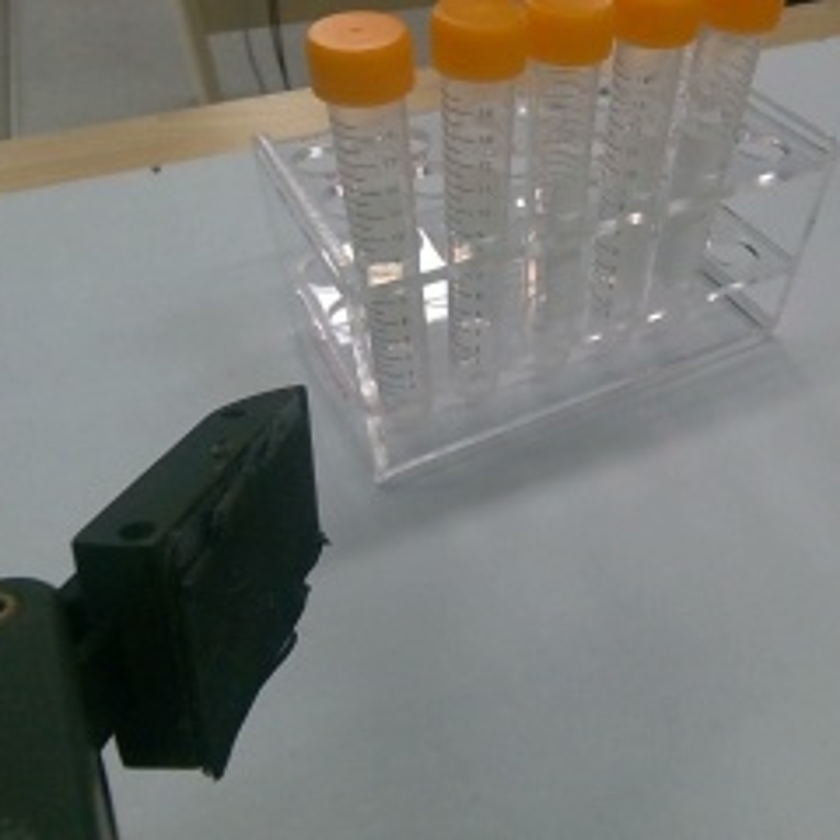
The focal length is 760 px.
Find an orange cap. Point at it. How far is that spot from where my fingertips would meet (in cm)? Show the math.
Where the fingertips would meet: pixel (588, 434), depth ≈ 11.2 cm
Orange cap: pixel (358, 43), depth ≈ 14.6 cm
Ahead = object depth − fingertip depth = 14.6 − 11.2 = 3.4 cm
Right of the fingertips ≈ -4.1 cm
Down from the fingertips ≈ -7.5 cm
Total distance = √(ahead² + right² + down²) = √(3.4² + (-4.1)² + (-7.5)²) = 9.2 cm
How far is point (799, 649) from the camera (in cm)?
19.2
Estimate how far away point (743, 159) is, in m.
0.224
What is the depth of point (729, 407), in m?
0.251
